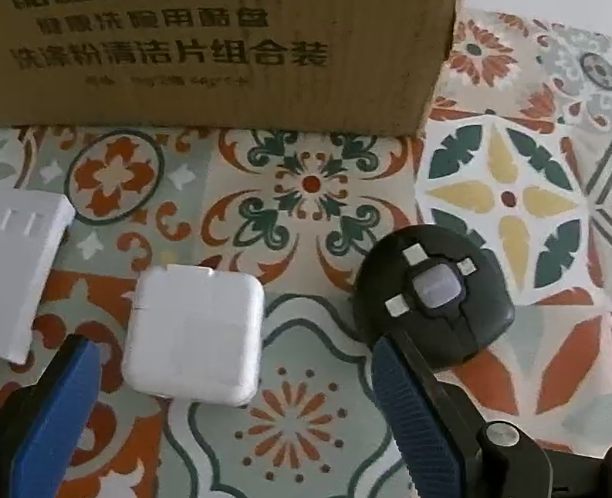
1. Tell me the distance between the surface at (311, 249) and the surface at (393, 136). Give it in m.
Roughly 0.07 m.
2. How far does the surface at (311, 249) lie from the point of view of this shot in m?
I'd say 0.19 m.
3. Which is the closer of the two, the surface at (384, 270) or the surface at (393, 136)?
That would be the surface at (384, 270).
4. Could you check if the surface at (121, 188) is closer to the camera than 0.1 m? Answer yes or no.
No
5. Determine whether the surface at (103, 338) is positioned farther from the camera than the surface at (150, 298). Answer yes or no.
Yes
6. How far is the surface at (464, 114) from me, looking through this camera in m?
Roughly 0.22 m from the viewpoint.
7. Now find how far the surface at (121, 188) is from the surface at (464, 114). Give it in m.
I'd say 0.17 m.
